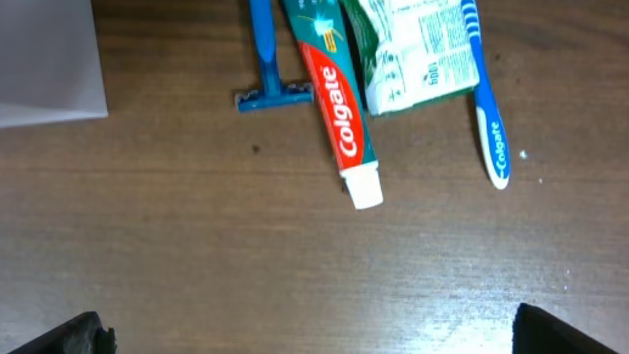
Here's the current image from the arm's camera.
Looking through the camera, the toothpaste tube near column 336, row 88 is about 8.1 inches away.
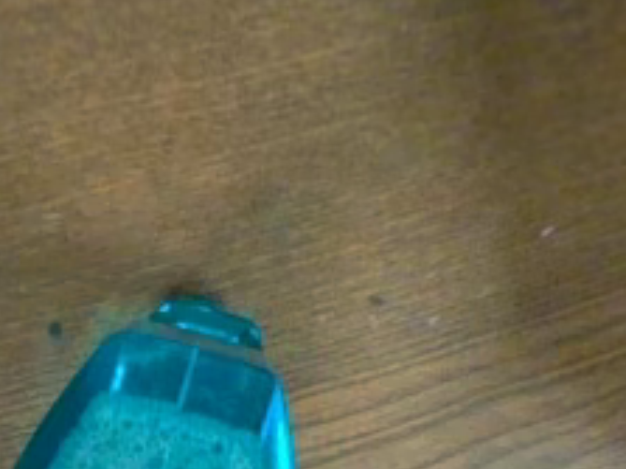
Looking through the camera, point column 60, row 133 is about 9.0 inches away.
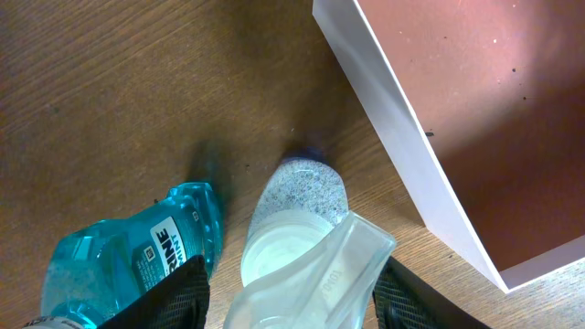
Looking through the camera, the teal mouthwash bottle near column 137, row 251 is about 5.0 inches away.
